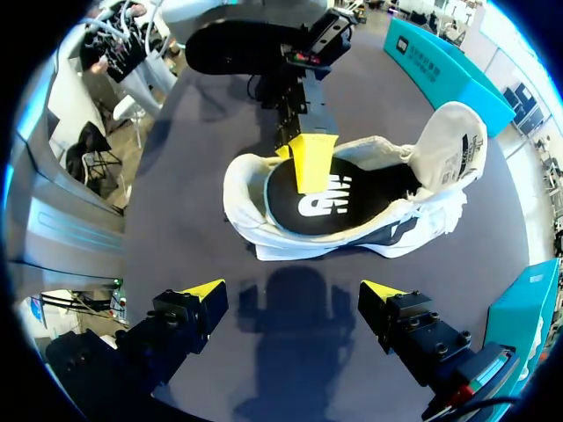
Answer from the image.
Input: what is distance of the point at <169, 249> to the camera
[A] 3.7 inches
[B] 8.4 inches
[C] 5.6 inches
Output: [B]
Input: What distance is the point at <361, 329> from the camera at?
[A] 7.1 inches
[B] 55.9 inches
[C] 14.2 inches
[D] 28.1 inches
Output: [A]
Input: Is the point at <274, 105> set back farther from the camera than the point at <397, 314>?
[A] Yes
[B] No
Output: [A]
Input: what is distance of the point at <168, 110> to the camera
[A] 2.4 inches
[B] 11.7 inches
[C] 5.4 inches
Output: [B]
